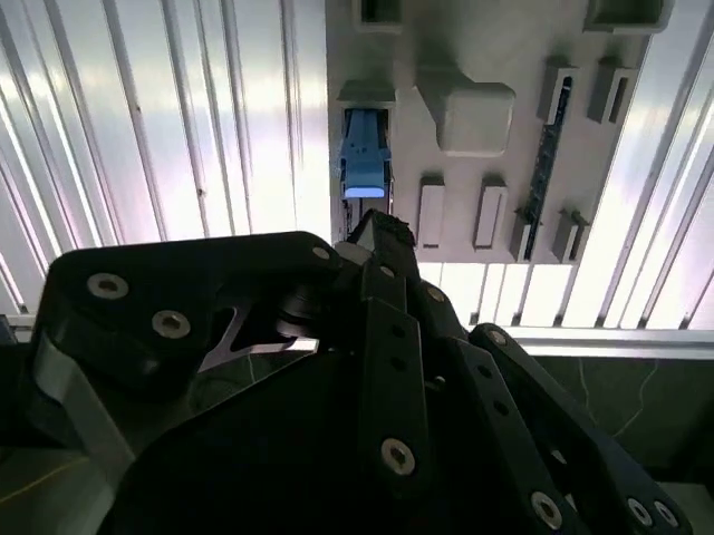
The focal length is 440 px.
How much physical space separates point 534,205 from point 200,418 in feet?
1.05

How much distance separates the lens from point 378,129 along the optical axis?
0.25 metres

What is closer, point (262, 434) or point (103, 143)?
point (262, 434)

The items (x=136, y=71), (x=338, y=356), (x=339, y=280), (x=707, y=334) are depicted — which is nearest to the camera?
(x=338, y=356)

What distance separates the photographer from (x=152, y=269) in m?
0.08

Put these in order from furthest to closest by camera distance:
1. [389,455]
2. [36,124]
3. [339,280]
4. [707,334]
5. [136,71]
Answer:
[707,334]
[36,124]
[136,71]
[339,280]
[389,455]

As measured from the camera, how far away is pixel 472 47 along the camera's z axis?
294 millimetres

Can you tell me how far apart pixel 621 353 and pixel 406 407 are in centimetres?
44.8

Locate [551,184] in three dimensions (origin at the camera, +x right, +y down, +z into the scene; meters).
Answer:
(0.152, -0.063, 0.341)

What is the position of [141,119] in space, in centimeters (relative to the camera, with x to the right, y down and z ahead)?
(-16.3, -11.1, 33.4)

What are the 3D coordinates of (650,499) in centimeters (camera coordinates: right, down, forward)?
(5.6, 4.4, 8.3)

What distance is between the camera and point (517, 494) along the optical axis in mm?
65

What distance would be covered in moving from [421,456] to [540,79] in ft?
1.01

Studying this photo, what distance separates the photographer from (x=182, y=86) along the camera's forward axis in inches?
12.61

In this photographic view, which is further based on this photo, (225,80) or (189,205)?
(189,205)

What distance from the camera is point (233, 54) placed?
30.8cm

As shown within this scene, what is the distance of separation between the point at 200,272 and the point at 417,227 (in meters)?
0.28

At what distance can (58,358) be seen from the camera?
0.07 meters

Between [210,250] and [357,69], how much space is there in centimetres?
25.1

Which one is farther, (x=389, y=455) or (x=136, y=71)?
(x=136, y=71)

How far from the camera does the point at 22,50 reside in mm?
311

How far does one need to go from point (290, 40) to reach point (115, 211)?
0.676ft

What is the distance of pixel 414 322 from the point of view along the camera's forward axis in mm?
100
